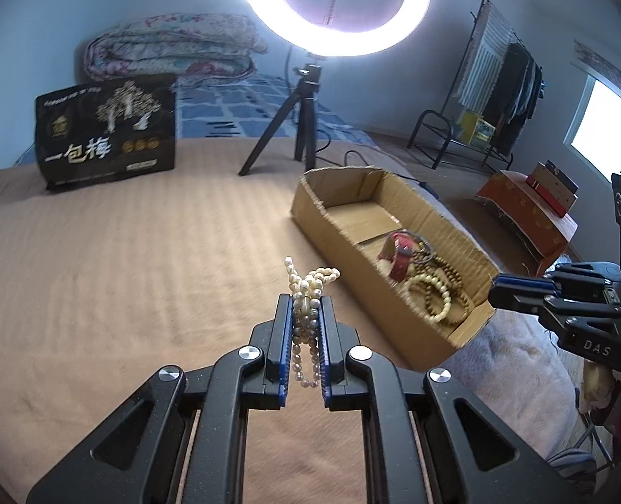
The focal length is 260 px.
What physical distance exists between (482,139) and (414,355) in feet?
7.726

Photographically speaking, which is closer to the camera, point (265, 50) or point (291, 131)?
point (291, 131)

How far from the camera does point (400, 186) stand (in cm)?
37.3

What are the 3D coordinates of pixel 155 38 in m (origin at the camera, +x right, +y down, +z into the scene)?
(-0.561, -0.763, 0.562)

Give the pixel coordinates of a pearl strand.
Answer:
[305, 291]

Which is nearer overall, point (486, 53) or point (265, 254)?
point (265, 254)

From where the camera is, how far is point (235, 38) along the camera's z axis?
2.265ft

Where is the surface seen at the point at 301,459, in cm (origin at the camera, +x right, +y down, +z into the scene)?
(-0.5, 15.8, 14.9)

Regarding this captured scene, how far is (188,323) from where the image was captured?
204 mm

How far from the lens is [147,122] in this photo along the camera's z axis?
28.3 centimetres

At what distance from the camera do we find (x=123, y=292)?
7.86 inches

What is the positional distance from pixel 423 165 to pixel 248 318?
180.1 centimetres

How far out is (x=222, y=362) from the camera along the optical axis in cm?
7.4

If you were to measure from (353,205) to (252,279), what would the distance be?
21.2 centimetres

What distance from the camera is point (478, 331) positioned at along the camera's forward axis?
0.191 metres

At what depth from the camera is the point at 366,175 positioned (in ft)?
1.222

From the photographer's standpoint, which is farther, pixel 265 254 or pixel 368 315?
pixel 265 254

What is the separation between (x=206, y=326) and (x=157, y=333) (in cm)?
4.6
